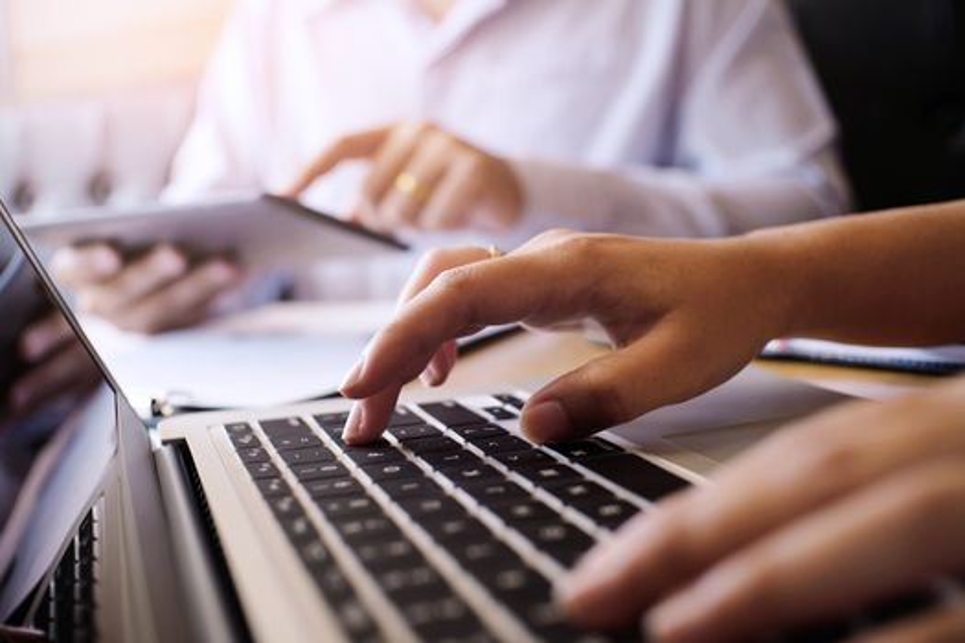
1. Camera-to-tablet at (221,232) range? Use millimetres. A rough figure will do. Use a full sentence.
From the lens, the tablet at (221,232) is about 772 millimeters away.
